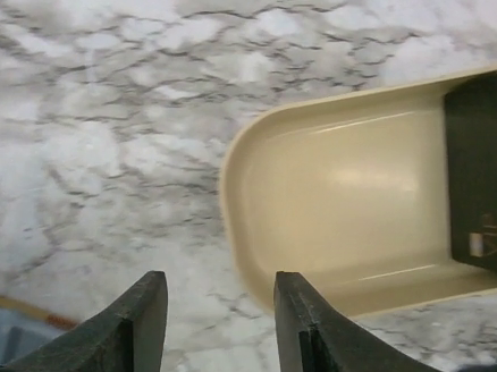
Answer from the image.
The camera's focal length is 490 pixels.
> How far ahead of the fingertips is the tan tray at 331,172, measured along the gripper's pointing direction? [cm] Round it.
10 cm.
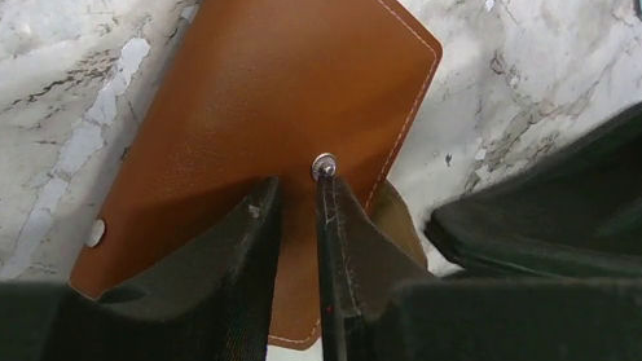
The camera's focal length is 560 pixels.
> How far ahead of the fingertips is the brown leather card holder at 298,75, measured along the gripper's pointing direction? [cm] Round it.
2 cm.
